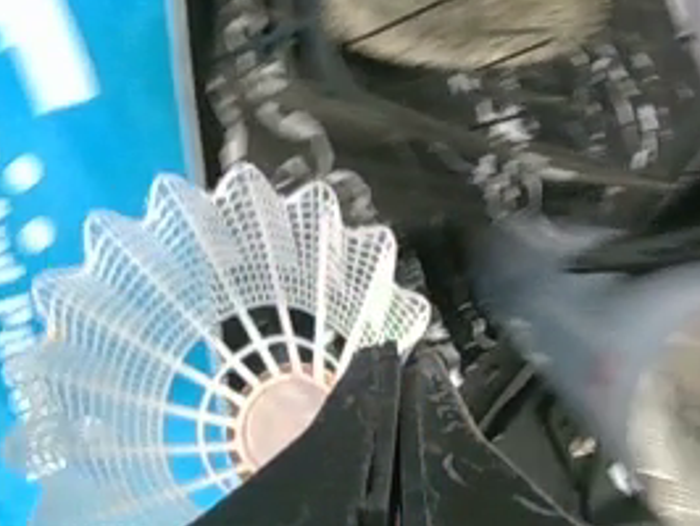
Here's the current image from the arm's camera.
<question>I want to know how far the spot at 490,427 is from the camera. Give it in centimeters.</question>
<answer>59.1 cm.</answer>
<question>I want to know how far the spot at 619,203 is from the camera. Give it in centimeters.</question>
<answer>69.9 cm.</answer>
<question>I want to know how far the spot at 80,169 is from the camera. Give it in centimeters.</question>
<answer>41.3 cm.</answer>
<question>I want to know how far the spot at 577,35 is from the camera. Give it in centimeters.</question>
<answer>54.2 cm.</answer>
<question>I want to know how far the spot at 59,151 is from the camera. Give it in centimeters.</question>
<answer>40.8 cm.</answer>
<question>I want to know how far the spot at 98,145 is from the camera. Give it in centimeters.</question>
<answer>41.9 cm.</answer>
